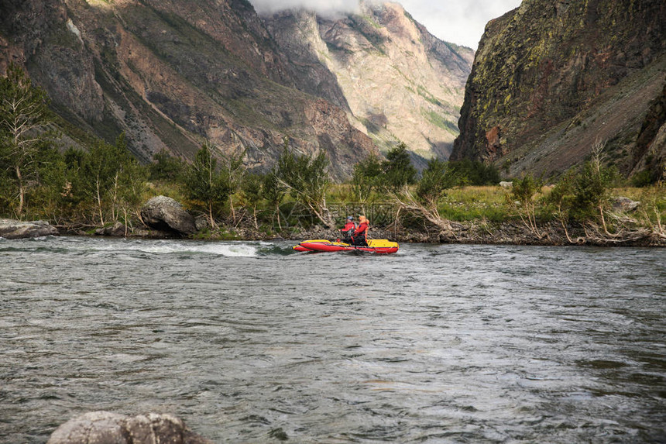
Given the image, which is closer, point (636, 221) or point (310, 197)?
point (636, 221)

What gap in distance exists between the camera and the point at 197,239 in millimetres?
39000

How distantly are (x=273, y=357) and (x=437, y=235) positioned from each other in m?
29.3

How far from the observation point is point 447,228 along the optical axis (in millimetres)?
35375

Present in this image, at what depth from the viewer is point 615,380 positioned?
6.93 metres

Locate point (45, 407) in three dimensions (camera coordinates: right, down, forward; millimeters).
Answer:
(-3498, 2260, 5707)

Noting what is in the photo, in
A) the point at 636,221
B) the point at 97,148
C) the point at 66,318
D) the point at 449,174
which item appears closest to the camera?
the point at 66,318

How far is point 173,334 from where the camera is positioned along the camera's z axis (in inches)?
374

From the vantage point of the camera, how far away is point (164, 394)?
6.20 metres

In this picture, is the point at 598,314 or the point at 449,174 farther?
the point at 449,174

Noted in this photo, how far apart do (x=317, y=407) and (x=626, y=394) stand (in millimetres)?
4209

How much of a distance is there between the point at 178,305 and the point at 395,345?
639 centimetres

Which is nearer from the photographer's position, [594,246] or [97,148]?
[594,246]

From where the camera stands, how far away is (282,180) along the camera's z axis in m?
40.3

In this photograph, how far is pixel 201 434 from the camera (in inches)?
200

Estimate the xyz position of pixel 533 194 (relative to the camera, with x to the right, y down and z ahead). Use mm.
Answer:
(15120, -2039, 35312)

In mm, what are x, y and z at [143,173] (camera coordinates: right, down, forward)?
(-18267, -4707, 45281)

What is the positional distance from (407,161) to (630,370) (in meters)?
57.4

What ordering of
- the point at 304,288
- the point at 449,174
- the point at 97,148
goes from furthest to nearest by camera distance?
1. the point at 97,148
2. the point at 449,174
3. the point at 304,288

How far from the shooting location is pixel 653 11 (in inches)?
3108

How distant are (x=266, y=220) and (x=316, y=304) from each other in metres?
29.6

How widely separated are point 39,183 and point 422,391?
156 feet

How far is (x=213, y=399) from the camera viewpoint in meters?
6.15
